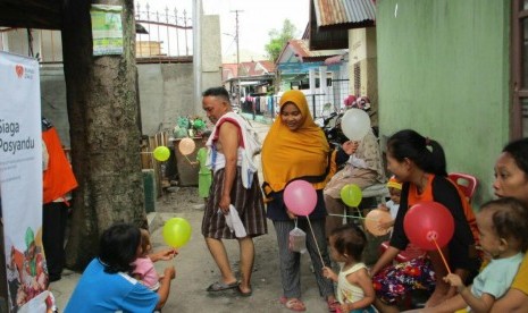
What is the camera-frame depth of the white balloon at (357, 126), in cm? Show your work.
Edges: (356, 108), (356, 141)
Physical size across the line of sight: about 27.8 cm
Size in pixels = 141 - 108 = 33 px
Focal length: about 520 px
Distance = focal length * physical size / size in pixels = 520 * 27.8 / 33 = 438.1 cm
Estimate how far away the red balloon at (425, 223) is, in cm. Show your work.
Edges: (403, 226), (454, 226)
Physical size across the line of sight: about 23.7 cm
Size in pixels = 454 - 403 = 51 px
Distance = focal length * physical size / size in pixels = 520 * 23.7 / 51 = 241.6 cm
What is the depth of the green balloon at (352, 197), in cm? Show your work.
Edges: (351, 183), (351, 207)
Physical size across the line of sight: about 19.2 cm
Size in pixels = 207 - 183 = 24 px
Distance = focal length * physical size / size in pixels = 520 * 19.2 / 24 = 416.0 cm
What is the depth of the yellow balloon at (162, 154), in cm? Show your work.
Edges: (152, 153), (170, 153)
Physical size across the line of sight: about 22.3 cm
Size in pixels = 170 - 152 = 18 px
Distance = focal length * physical size / size in pixels = 520 * 22.3 / 18 = 644.2 cm
